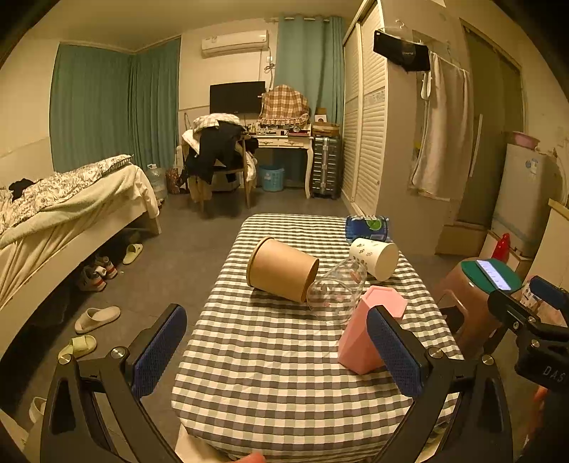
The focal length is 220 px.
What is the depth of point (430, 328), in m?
0.258
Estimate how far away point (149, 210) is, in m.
1.441
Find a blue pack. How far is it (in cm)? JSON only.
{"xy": [368, 228], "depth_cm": 46.5}
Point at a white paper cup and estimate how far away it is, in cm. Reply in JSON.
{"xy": [373, 253], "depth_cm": 35.2}
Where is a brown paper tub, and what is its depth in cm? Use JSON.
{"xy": [283, 269], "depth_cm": 30.3}
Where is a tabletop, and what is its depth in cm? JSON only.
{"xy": [270, 378], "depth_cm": 21.5}
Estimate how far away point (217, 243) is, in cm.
152.9
